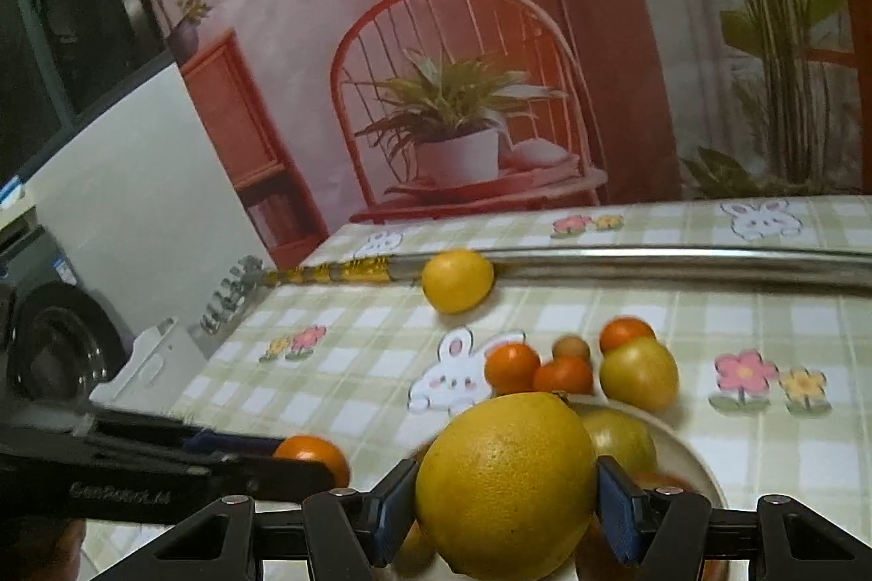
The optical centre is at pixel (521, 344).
Using a camera-centered coordinate system with x right, y down, z forward, where is the yellow lemon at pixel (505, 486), in centimetres?
[0.0, 3.1, 11.7]
